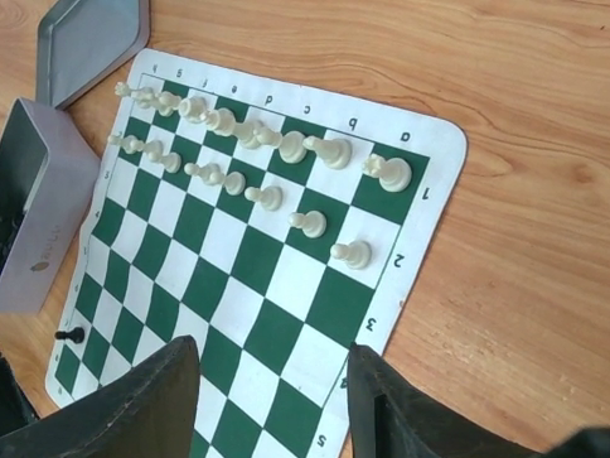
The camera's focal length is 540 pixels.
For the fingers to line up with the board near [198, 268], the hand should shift 6.3 centimeters to the left.
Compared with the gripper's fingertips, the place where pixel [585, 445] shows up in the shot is lower.
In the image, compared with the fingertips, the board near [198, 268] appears higher.
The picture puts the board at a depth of 39.3 centimeters.
